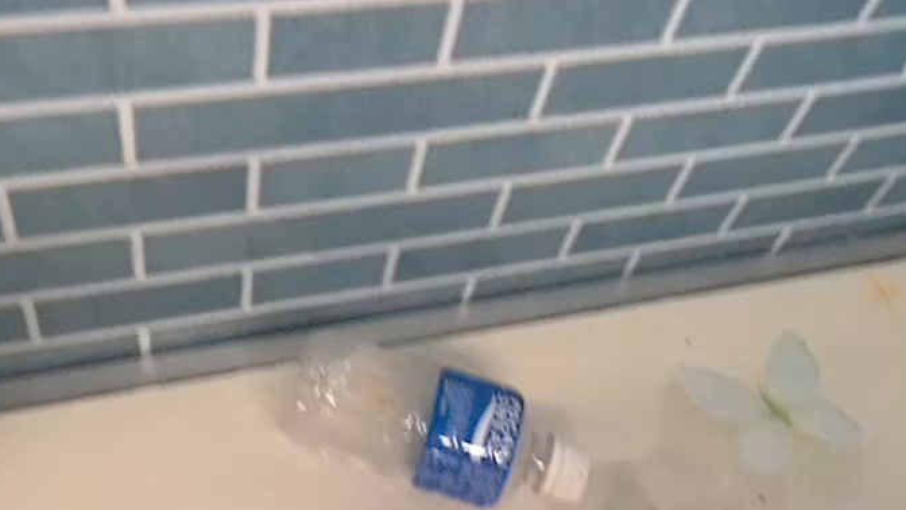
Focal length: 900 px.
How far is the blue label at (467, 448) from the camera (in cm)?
45.4
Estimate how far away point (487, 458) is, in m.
0.471
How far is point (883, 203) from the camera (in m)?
0.673
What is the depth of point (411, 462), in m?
0.528
